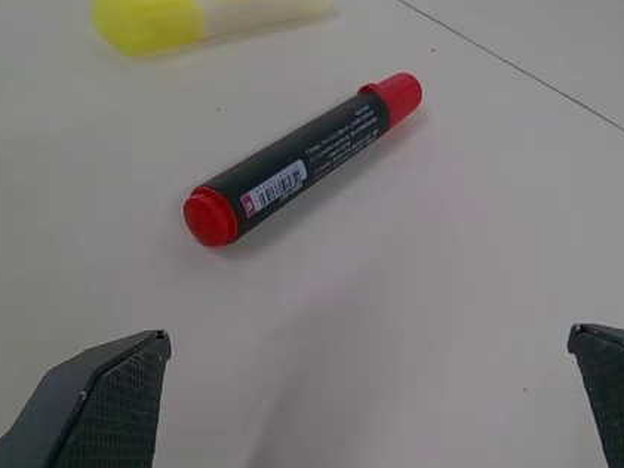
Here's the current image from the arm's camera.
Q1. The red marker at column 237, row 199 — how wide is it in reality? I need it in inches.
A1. 0.7 in

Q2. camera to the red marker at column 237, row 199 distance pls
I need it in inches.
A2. 6.6 in

